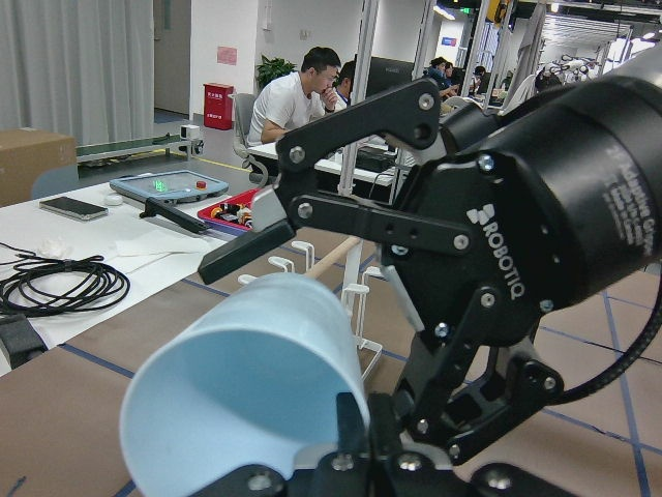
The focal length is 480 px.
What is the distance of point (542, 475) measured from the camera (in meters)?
0.54

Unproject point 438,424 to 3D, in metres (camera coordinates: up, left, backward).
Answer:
(-0.070, -0.042, -0.194)

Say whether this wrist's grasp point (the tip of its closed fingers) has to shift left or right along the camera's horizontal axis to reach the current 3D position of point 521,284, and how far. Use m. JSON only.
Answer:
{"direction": "right", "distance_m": 0.059}

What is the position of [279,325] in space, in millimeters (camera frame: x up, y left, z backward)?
(-23, 17, -148)

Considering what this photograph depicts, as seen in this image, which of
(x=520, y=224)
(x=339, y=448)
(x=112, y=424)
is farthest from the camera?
(x=112, y=424)

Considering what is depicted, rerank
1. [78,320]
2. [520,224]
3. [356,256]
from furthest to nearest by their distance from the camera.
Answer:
1. [78,320]
2. [356,256]
3. [520,224]

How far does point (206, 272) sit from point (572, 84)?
16.1 centimetres

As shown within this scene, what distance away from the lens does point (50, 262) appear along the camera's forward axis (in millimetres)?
962

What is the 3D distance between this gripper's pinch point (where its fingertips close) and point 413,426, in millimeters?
39

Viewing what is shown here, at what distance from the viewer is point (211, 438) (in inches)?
6.91

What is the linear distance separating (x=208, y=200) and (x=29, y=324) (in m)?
0.74

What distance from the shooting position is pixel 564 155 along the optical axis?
164mm

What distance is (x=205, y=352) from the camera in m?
0.19

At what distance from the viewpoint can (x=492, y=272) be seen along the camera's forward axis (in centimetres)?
18.1

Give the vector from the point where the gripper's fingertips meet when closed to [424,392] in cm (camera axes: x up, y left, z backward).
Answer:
(0.2, -2.3, -2.8)

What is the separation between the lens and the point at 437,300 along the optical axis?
18.4 centimetres

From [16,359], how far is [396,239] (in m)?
0.72

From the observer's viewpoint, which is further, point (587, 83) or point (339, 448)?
point (587, 83)

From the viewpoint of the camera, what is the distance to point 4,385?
1.823 feet

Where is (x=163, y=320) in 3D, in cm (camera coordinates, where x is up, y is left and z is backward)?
(-10.5, 25.5, -72.2)

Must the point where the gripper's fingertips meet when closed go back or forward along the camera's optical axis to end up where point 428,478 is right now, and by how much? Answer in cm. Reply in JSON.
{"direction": "back", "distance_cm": 5.2}

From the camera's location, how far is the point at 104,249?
1.08 m

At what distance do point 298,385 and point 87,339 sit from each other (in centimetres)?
55.3

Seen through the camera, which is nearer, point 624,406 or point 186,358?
point 186,358

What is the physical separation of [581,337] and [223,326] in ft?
2.79

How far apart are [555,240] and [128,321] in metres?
0.67

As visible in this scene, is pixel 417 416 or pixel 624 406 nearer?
pixel 417 416
